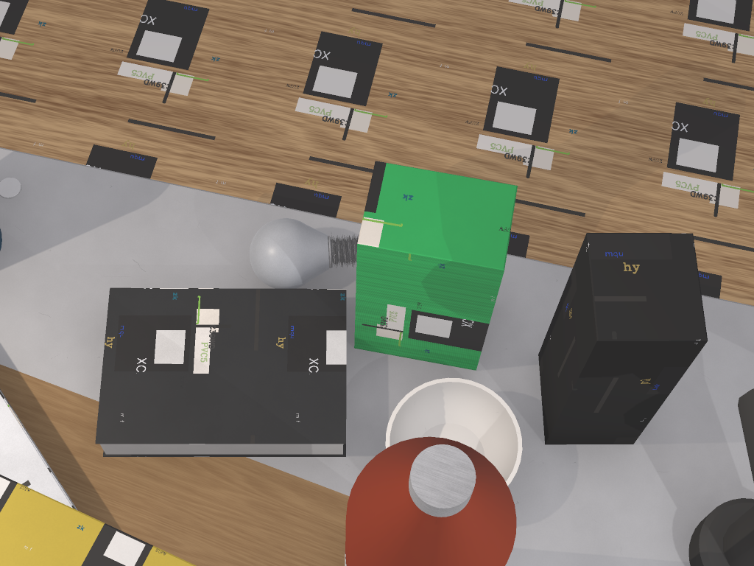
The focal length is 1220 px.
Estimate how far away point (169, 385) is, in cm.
86.5
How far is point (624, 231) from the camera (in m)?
1.714
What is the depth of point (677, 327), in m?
0.711
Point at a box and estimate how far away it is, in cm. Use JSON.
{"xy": [620, 337], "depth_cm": 70.7}
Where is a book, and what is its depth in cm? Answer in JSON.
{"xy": [224, 373], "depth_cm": 87.0}
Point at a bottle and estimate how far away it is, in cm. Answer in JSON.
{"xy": [429, 508], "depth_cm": 55.4}
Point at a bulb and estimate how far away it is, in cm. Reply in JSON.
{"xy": [297, 253], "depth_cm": 89.1}
